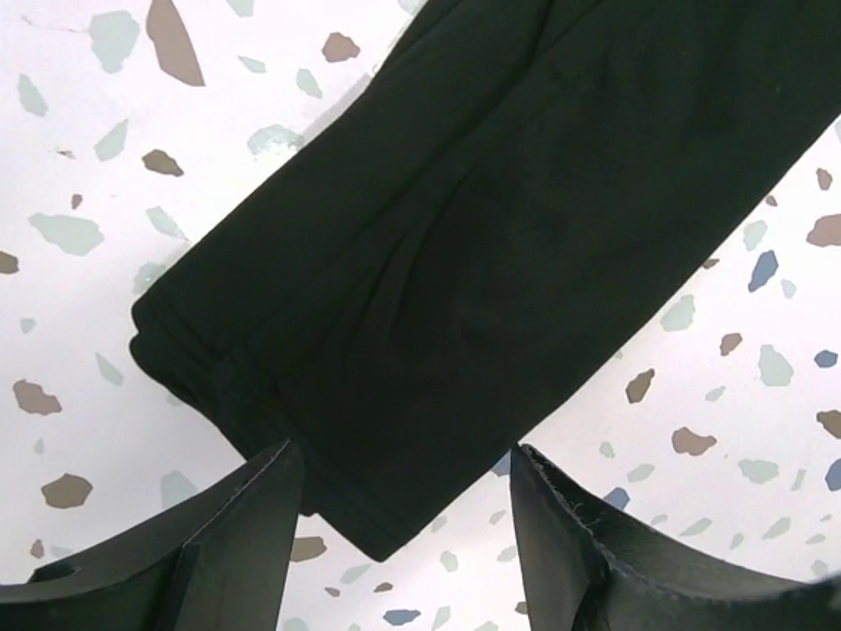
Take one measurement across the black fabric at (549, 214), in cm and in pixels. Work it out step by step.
Real span ≈ 12.9 cm
Edge pixels: (388, 58), (653, 314)
Apparent span = √((653 - 388)² + (314 - 58)²) = 368 px
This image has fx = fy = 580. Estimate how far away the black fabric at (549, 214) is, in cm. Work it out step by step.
Distance from the camera = focal length × real span / apparent span = 580 × 12.9 / 368 = 20.3 cm
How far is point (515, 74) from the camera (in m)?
0.18
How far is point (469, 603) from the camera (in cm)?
25.3
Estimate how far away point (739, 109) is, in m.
0.19
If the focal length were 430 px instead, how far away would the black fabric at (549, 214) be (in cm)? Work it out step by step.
Distance from the camera = focal length × real span / apparent span = 430 × 12.9 / 368 = 15.1 cm
